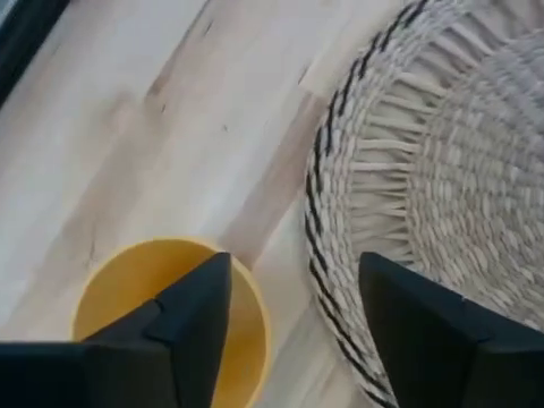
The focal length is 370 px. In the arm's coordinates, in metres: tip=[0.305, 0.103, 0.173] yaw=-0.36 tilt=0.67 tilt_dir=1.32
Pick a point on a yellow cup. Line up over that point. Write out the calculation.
Yellow cup: pixel (152, 264)
Going straight down, the gripper lands at: (298, 302)
Error right in the picture ≈ -0.062 m
Error up in the picture ≈ 0.010 m
Picture right, in the arm's axes = (cos(yaw), sin(yaw)) = (cos(-0.36), sin(-0.36)) = (0.936, -0.352)
Picture up, in the arm's axes = (-sin(yaw), cos(yaw)) = (0.352, 0.936)
Move = error right * picture right + error up * picture up = -0.062 * (0.936, -0.352) + 0.010 * (0.352, 0.936) = (-0.055, 0.031) m
Target = tip + move = (0.305, 0.103) + (-0.055, 0.031) = (0.250, 0.134) m
Distance to move = sqrt((-0.055)^2 + 0.031^2) = 0.063 m
Lined up to begin with (within 0.02 m)? 0.063 >= 0.02, so no
